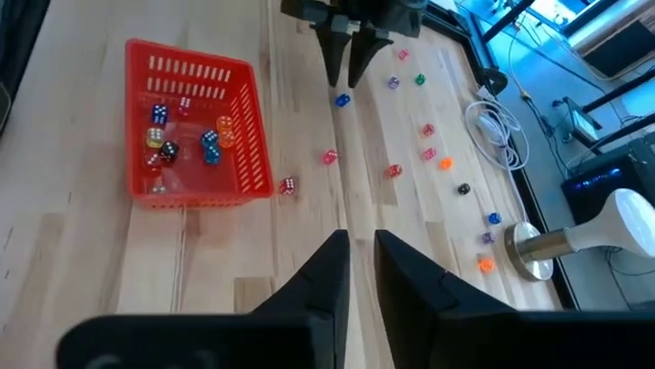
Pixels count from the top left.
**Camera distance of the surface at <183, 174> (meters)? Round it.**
0.32 meters

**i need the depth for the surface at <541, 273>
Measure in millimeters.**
534 millimeters

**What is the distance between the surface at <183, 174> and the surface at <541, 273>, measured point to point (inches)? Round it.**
22 inches

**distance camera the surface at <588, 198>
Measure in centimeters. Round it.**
263 centimeters

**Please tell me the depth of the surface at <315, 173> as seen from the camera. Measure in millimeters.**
405 millimeters

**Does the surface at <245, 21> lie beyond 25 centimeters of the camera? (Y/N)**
Y

